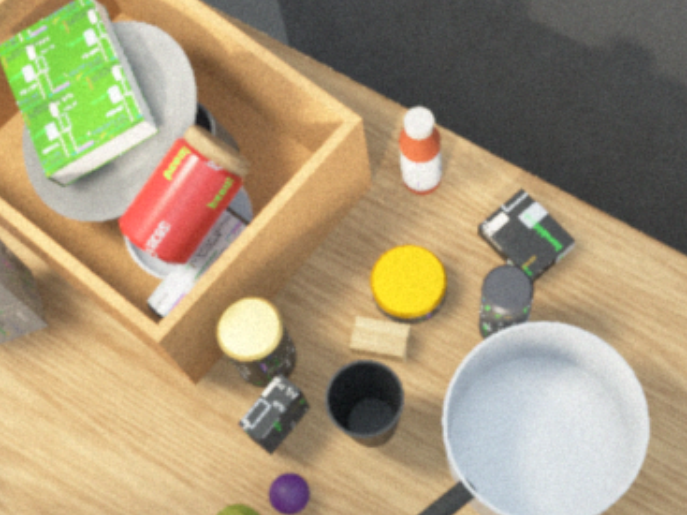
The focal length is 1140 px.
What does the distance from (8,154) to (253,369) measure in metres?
0.428

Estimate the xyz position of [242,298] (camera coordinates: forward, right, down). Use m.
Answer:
(1.166, -0.101, 0.041)

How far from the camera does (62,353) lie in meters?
1.289

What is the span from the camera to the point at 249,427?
3.793 ft

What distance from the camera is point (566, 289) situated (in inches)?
49.69

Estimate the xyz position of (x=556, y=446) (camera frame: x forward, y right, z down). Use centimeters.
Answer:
(119.9, 22.6, 20.1)

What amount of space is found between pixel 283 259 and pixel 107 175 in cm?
20.5

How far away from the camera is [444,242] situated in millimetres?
1294

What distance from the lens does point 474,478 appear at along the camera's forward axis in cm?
119.6

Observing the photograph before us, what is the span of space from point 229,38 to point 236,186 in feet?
0.586

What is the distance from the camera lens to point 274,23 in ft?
8.115

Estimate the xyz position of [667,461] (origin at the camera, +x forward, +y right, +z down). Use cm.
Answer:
(118.6, 34.2, 21.7)

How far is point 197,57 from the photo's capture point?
135.9cm

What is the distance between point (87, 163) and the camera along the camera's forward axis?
121.5cm

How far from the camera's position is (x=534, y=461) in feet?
3.923
